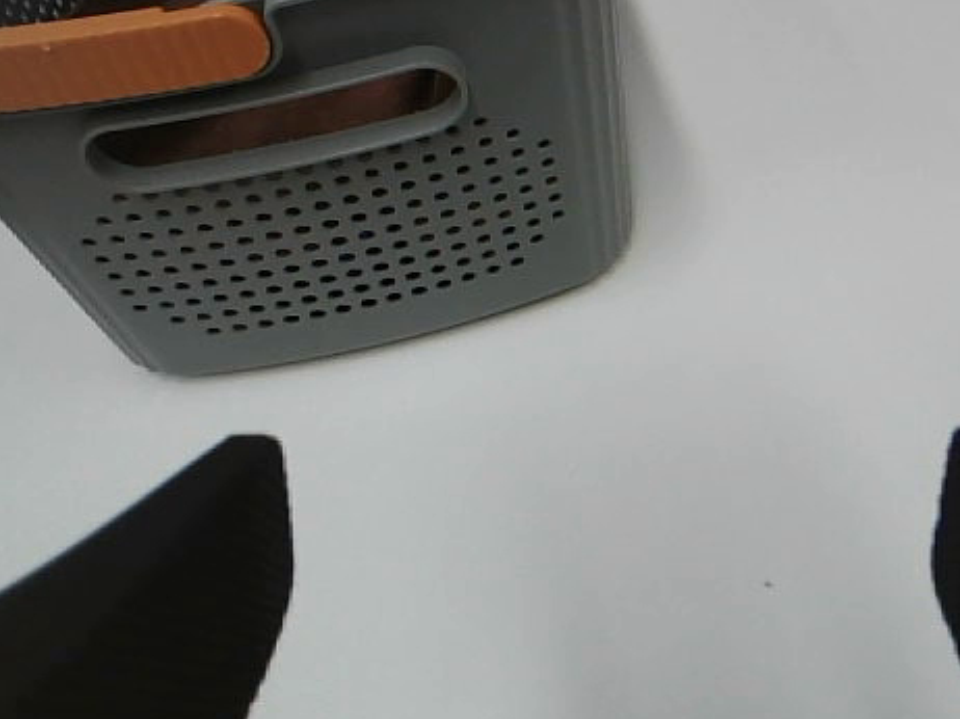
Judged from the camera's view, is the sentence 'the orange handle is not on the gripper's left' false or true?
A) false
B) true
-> A) false
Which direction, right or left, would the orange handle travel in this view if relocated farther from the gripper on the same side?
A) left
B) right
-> A) left
